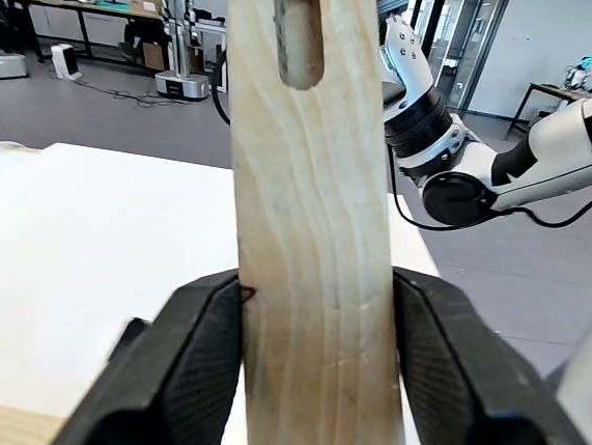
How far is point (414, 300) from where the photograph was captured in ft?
0.23

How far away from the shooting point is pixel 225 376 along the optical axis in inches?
2.83

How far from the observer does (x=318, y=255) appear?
0.08 meters

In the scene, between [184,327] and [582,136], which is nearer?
[184,327]

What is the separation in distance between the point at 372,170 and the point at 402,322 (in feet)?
0.13

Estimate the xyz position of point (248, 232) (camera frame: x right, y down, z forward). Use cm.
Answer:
(-1.2, 0.3, 8.2)

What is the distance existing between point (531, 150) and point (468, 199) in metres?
0.07

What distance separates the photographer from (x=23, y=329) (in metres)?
0.30

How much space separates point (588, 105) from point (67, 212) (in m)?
0.61

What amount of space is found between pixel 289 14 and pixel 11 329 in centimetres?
36.4

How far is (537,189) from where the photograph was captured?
28.6cm

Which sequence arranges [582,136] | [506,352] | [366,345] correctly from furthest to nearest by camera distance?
1. [582,136]
2. [366,345]
3. [506,352]

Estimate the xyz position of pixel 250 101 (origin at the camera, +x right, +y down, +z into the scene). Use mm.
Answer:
(-12, -31, 86)

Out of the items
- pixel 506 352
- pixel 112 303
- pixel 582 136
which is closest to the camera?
pixel 506 352

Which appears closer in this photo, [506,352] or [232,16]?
[506,352]

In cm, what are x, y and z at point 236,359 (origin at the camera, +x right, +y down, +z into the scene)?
(-1.5, 3.5, 7.8)

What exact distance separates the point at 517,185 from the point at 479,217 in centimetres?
4.6

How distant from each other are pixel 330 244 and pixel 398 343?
3.2 centimetres

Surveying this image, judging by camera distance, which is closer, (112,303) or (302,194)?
(302,194)

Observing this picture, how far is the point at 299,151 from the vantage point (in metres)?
0.08

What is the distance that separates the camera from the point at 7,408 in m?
0.21

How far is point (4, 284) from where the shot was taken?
34.0 cm

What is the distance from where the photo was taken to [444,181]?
1.043 feet
